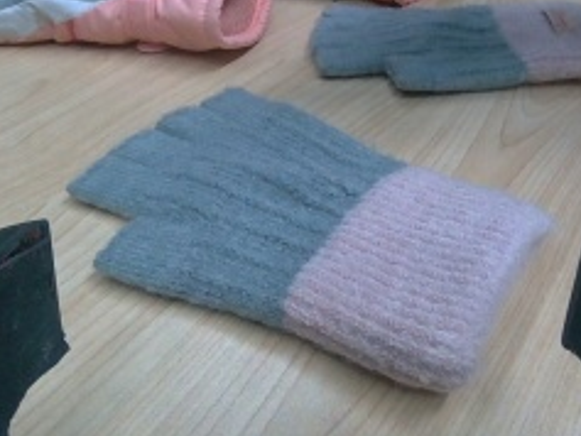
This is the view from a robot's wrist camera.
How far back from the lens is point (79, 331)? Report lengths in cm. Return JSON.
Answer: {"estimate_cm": 15.3}
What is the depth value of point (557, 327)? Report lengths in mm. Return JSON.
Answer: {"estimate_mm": 156}
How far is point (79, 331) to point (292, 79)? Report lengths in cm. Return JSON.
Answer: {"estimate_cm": 17.6}
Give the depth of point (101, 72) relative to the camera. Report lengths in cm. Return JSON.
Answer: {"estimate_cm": 28.8}
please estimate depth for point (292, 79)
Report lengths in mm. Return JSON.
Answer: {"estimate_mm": 279}
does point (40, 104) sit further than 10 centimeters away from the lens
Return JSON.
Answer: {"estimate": true}
